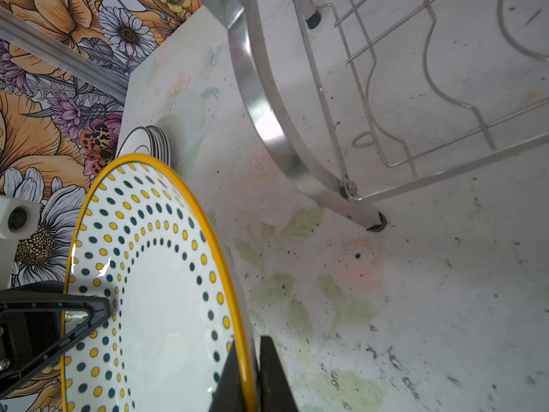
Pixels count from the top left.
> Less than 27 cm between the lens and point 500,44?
Yes
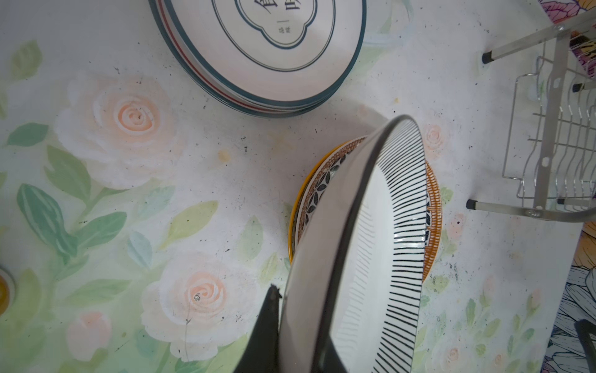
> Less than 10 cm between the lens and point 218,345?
No
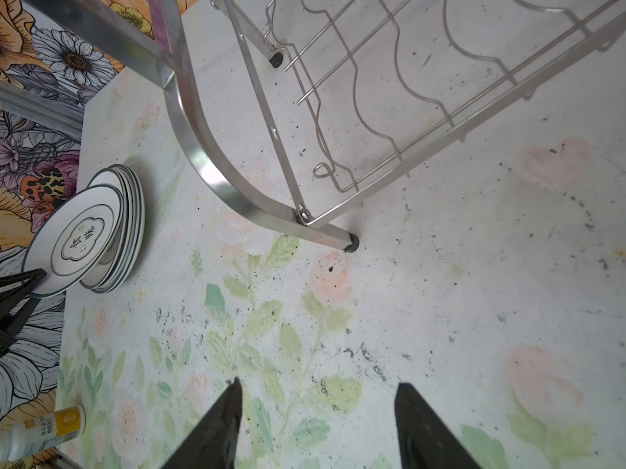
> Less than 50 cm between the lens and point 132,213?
Yes
